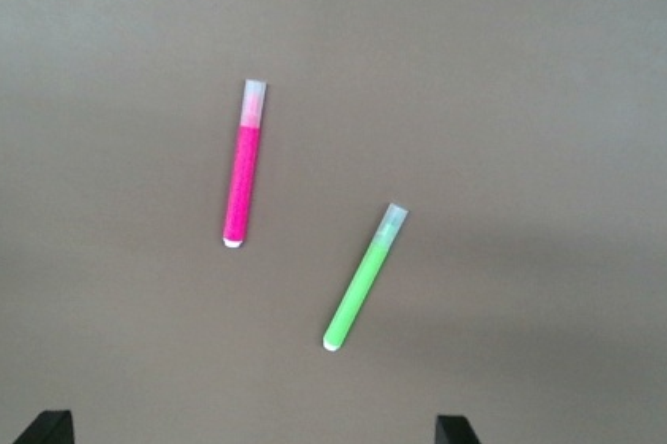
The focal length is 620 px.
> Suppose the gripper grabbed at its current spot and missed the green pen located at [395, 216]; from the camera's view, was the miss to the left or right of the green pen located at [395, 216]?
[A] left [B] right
[A] left
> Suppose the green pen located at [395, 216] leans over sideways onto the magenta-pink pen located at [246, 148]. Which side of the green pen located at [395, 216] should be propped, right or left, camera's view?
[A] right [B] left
[B] left
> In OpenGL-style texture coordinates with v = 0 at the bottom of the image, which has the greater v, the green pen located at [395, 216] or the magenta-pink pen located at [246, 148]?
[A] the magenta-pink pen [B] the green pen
[A] the magenta-pink pen
